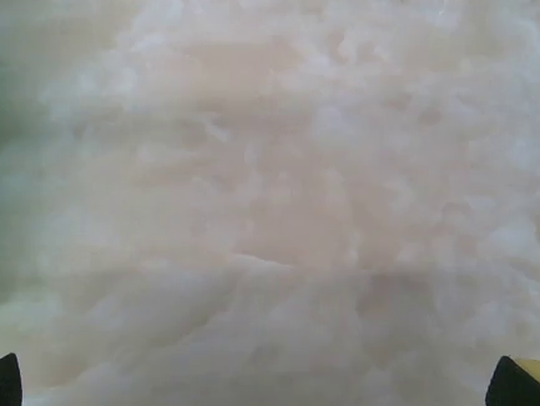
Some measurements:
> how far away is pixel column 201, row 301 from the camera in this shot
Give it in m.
0.16 metres.
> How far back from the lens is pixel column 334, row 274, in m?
0.17 metres.
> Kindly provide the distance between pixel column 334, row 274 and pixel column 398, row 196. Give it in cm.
4 centimetres.
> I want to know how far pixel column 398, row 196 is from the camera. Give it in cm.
19 centimetres.
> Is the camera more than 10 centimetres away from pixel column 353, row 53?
Yes.
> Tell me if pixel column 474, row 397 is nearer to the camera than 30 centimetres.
Yes.
